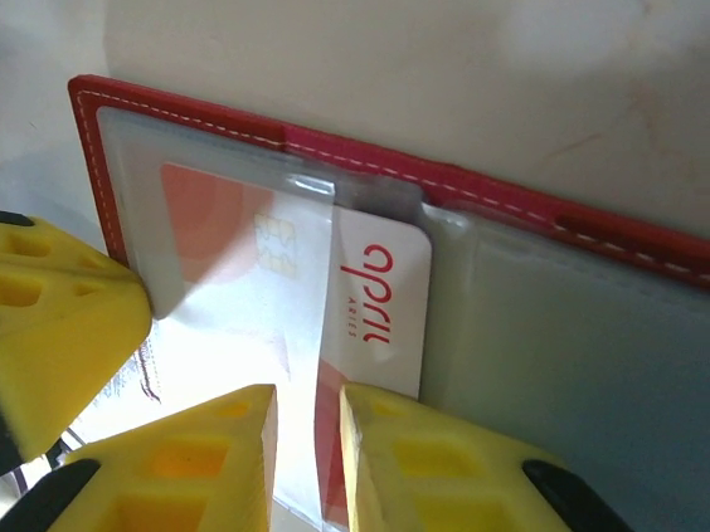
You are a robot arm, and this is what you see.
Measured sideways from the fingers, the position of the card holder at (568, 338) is 34 mm to the right.
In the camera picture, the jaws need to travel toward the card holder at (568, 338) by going up.
